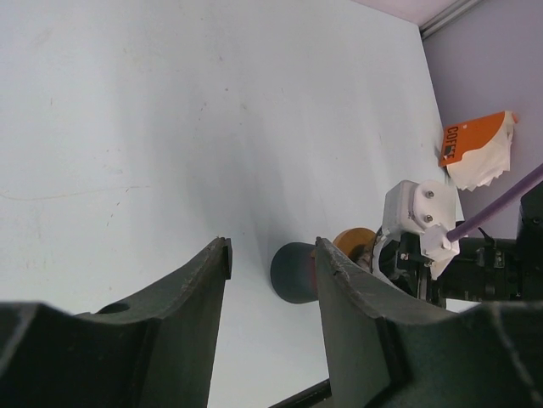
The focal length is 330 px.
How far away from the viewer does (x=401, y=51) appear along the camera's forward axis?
779 mm

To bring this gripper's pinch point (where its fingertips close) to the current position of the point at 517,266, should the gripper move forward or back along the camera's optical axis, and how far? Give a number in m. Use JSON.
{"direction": "forward", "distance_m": 0.106}

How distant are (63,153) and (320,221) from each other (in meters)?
0.371

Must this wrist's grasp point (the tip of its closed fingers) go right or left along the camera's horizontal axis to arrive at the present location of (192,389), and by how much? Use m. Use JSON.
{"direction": "left", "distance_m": 0.020}

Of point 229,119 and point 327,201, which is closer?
point 229,119

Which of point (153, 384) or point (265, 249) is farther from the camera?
point (265, 249)

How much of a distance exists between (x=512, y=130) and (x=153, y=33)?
2.520 ft

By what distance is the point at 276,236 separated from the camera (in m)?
0.497

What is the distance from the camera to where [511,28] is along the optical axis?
2.428 ft

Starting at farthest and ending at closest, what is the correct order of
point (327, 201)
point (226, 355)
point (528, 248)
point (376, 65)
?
1. point (376, 65)
2. point (327, 201)
3. point (226, 355)
4. point (528, 248)

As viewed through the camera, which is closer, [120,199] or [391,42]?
[120,199]

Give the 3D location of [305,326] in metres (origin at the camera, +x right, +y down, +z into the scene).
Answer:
(0.046, 0.180, 0.497)

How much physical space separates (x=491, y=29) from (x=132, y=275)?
36.39 inches

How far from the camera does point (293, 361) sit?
476 millimetres

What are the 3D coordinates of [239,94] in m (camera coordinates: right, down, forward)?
(-0.053, -0.171, 0.509)

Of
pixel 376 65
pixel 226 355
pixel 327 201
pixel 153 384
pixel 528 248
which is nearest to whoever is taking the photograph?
pixel 153 384

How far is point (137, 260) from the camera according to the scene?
0.390 meters

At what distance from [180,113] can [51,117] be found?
0.150m

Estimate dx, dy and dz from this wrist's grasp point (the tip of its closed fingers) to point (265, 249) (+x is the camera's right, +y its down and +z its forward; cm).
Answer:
(-1.2, 4.5, 33.4)

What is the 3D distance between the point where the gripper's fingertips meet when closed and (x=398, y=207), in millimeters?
130

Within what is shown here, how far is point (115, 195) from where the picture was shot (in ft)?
1.278

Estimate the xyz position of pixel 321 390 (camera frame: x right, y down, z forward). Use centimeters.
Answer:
(7.0, 27.6, 49.4)

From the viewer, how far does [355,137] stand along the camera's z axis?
63.5cm

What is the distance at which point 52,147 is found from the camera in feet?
1.192

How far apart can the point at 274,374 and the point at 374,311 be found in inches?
17.30

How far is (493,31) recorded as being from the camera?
0.769 metres

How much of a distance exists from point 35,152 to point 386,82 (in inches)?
25.92
